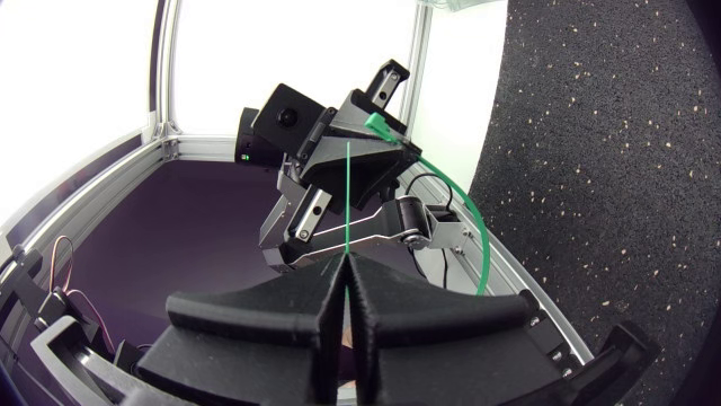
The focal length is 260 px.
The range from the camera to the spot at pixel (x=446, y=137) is 0.556 meters.
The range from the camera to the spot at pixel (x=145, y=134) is 0.550 meters.
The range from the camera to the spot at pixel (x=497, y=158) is 0.375 meters.
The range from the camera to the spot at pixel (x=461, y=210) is 0.450 meters.
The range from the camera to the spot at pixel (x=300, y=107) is 0.191 meters.
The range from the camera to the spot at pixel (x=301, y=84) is 0.680 meters.
